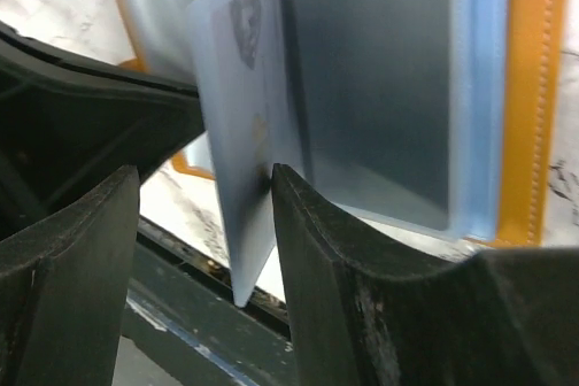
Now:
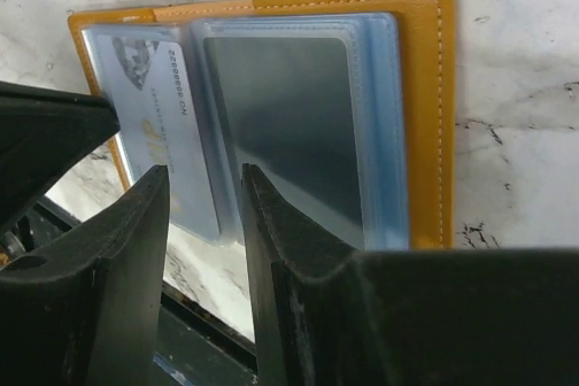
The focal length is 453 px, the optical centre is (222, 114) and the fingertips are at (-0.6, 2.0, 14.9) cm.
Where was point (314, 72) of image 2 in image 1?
[407, 6]
